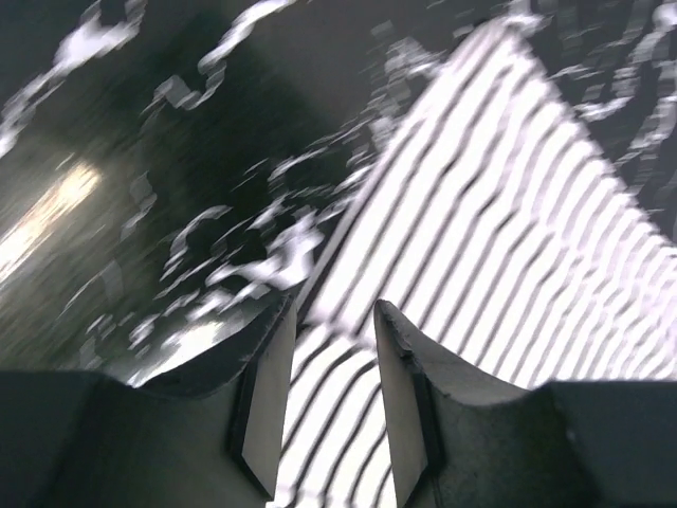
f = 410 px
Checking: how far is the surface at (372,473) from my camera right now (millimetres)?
255 mm
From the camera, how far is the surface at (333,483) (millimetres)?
245 mm
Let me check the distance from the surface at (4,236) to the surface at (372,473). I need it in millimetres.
230 mm
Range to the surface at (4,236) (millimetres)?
167 mm
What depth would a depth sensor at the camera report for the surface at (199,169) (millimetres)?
191 mm
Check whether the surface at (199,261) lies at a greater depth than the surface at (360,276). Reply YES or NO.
NO
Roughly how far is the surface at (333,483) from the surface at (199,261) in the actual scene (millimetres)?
154 mm
